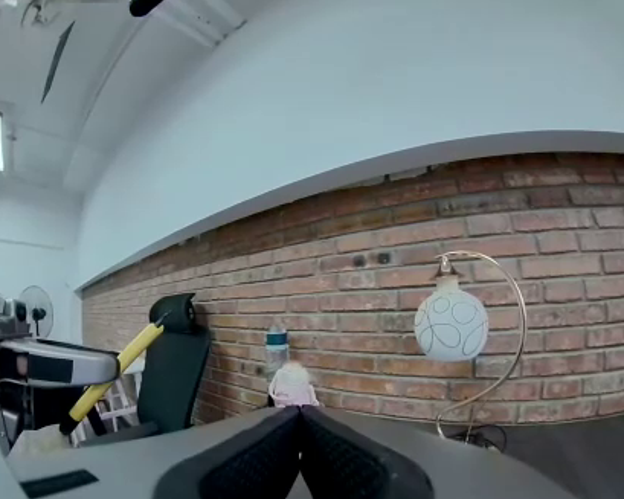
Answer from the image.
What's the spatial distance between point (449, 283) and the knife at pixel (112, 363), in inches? 18.6
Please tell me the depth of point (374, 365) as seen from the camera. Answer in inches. 21.9
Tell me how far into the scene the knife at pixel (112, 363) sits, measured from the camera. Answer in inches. 5.5
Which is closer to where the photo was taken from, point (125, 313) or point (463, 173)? point (463, 173)
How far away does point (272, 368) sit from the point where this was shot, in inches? 24.3
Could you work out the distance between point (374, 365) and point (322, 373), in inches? 6.4
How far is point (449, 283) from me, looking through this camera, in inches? 14.5
